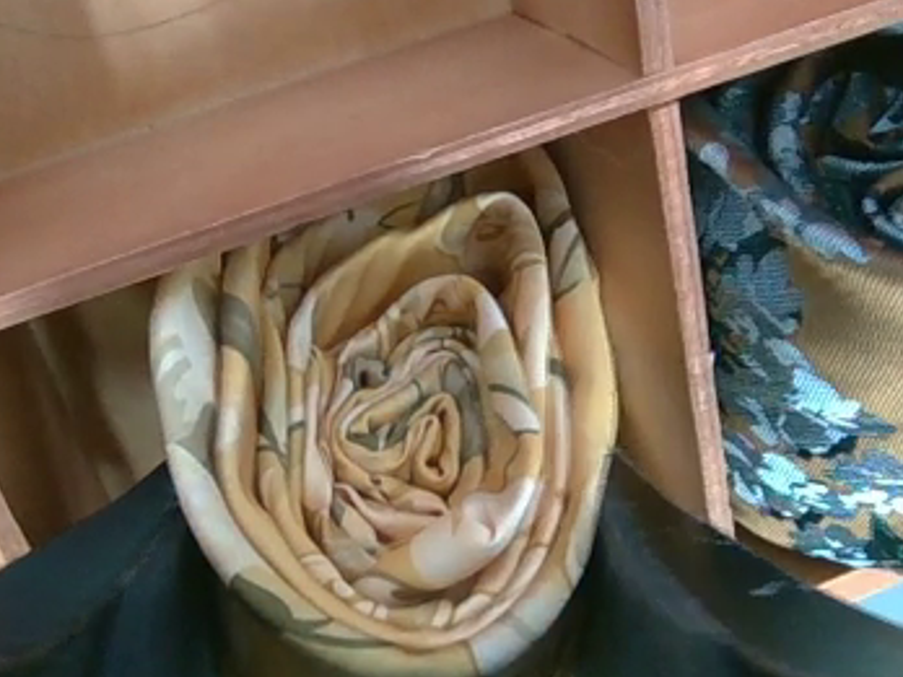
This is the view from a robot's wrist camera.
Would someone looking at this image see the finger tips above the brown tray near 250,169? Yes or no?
No.
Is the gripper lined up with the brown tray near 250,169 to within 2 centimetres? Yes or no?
no
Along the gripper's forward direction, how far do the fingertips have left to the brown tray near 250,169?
0.7 centimetres or so.
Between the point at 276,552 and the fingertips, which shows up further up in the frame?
The fingertips are further up in the frame.
